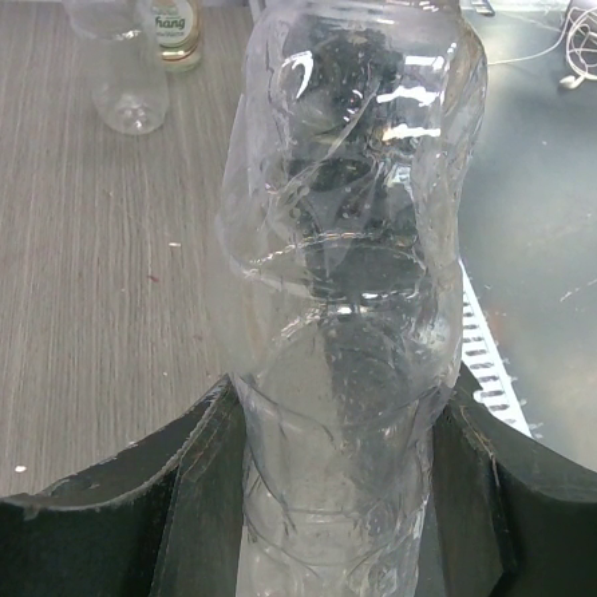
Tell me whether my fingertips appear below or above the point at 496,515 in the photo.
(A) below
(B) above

B

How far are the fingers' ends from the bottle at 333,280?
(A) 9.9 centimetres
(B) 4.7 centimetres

B

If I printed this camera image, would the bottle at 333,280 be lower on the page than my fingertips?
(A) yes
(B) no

B

